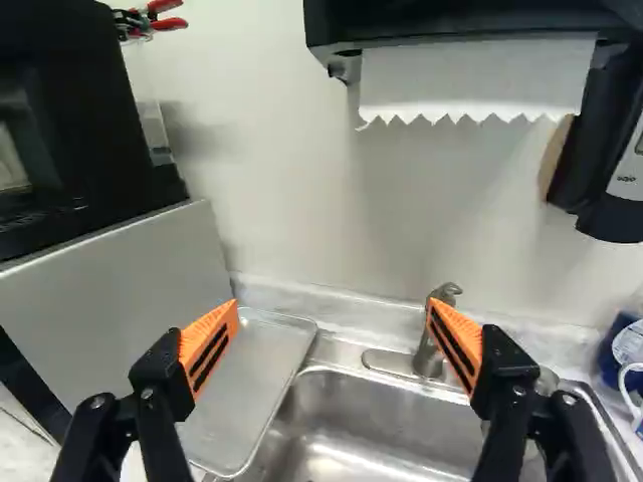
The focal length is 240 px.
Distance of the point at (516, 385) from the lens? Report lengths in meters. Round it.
Depth: 0.11 meters.
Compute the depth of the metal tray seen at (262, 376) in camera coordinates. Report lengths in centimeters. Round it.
46 centimeters or so.
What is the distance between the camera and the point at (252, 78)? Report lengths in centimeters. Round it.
Approximately 42 centimeters.
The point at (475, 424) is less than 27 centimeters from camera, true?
No
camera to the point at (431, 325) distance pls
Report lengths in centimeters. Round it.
It's roughly 17 centimeters from the lens.
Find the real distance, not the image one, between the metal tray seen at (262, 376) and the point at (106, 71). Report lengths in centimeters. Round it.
Around 52 centimeters.
